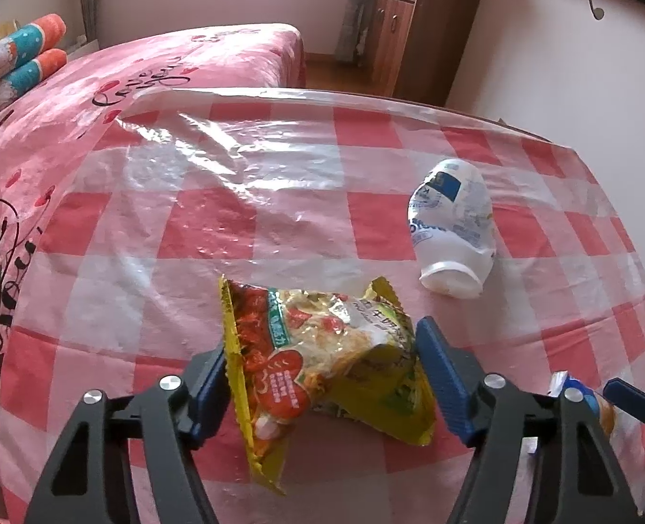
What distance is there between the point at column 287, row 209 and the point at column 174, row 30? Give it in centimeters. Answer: About 258.4cm, straight-line.
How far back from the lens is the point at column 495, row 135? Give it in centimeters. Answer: Around 26.7cm.
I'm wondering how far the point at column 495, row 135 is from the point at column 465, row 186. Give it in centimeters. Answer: approx 17.4cm
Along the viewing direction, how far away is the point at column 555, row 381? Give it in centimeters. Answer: The camera is 11.4cm from the point at column 555, row 381.
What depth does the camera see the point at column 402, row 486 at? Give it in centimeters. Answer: About 9.6cm.
